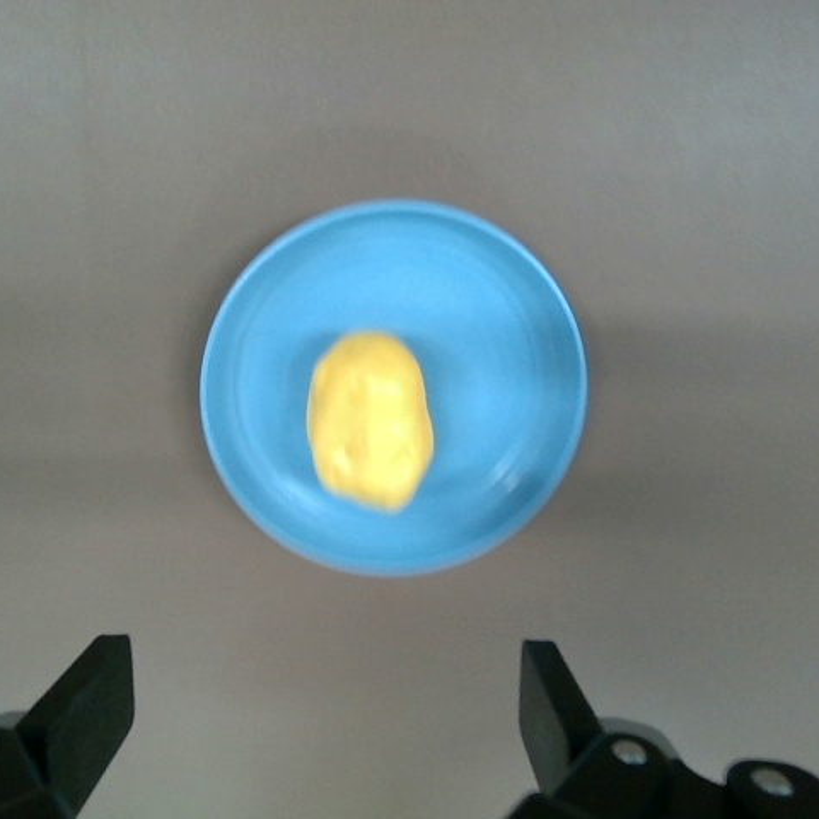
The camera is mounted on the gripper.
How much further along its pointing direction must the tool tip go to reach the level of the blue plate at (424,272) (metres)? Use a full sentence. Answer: The approach-axis offset between the TCP and the blue plate at (424,272) is 0.180 m.
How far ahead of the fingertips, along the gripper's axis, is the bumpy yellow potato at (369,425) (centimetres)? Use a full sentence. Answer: The forward offset of the bumpy yellow potato at (369,425) from the gripper's fingertips along the gripper's pointing direction is 14.9 cm.
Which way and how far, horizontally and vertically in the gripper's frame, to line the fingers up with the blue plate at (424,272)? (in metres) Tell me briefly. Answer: Shift 0.036 m to the right and 0.110 m up.
